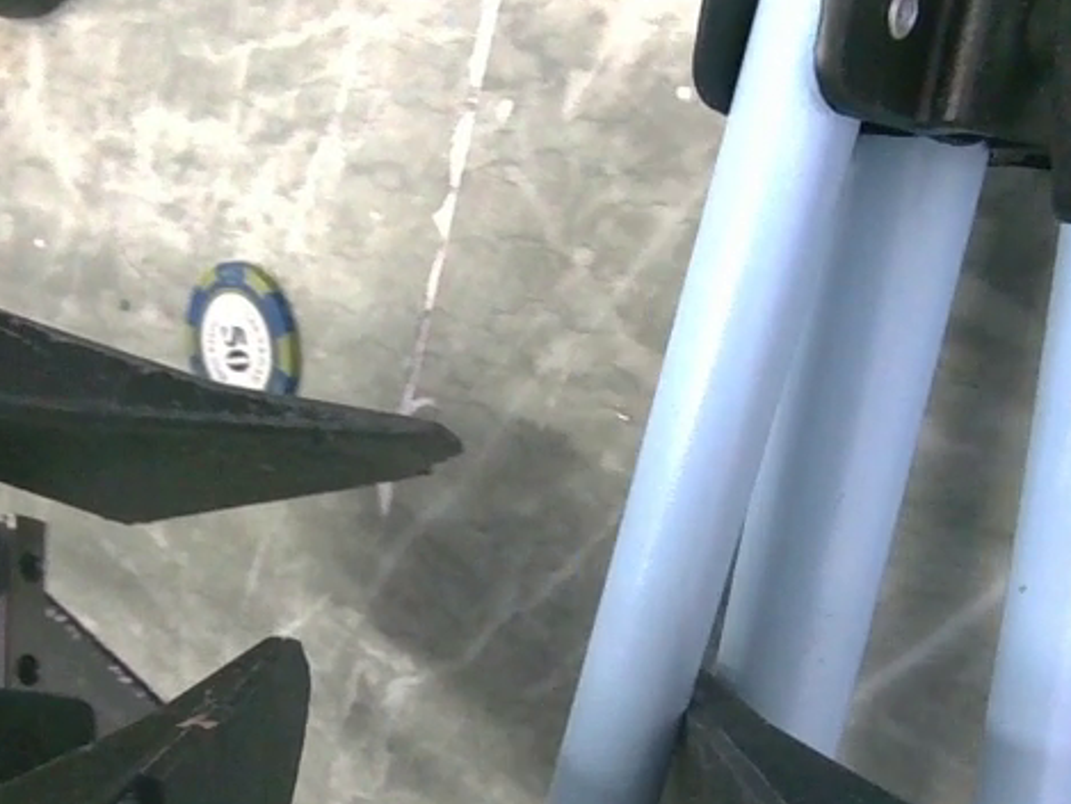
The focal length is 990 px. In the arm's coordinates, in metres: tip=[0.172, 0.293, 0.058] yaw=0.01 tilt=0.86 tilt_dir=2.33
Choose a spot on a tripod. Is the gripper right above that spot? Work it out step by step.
Tripod: at (827, 55)
Where the gripper would land: (642, 579)
Error right in the image ≈ 0.051 m
Error up in the image ≈ 0.077 m
Image right, in the arm's axes = (cos(yaw), sin(yaw)) = (cos(0.01), sin(0.01)) = (1.000, 0.010)
Image up, in the arm's axes = (-sin(yaw), cos(yaw)) = (-0.010, 1.000)
Move = error right * image right + error up * image up = 0.051 * (1.000, 0.010) + 0.077 * (-0.010, 1.000) = (0.050, 0.078) m
New position = tip + move = (0.172, 0.293) + (0.050, 0.078) = (0.222, 0.371) m
Distance to move = sqrt(0.050^2 + 0.078^2) = 0.093 m
Lined up (within 0.02 m)? 0.093 >= 0.02, so no
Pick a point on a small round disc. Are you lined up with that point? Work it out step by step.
Small round disc: at (243, 334)
Where the gripper would land: (642, 579)
Error right in the image ≈ -0.109 m
Error up in the image ≈ 0.040 m
Image right, in the arm's axes = (cos(yaw), sin(yaw)) = (cos(0.01), sin(0.01)) = (1.000, 0.010)
Image up, in the arm's axes = (-sin(yaw), cos(yaw)) = (-0.010, 1.000)
Move = error right * image right + error up * image up = -0.109 * (1.000, 0.010) + 0.040 * (-0.010, 1.000) = (-0.109, 0.039) m
New position = tip + move = (0.172, 0.293) + (-0.109, 0.039) = (0.063, 0.332) m
Distance to move = sqrt((-0.109)^2 + 0.039^2) = 0.116 m
Lined up (within 0.02 m)? 0.116 >= 0.02, so no
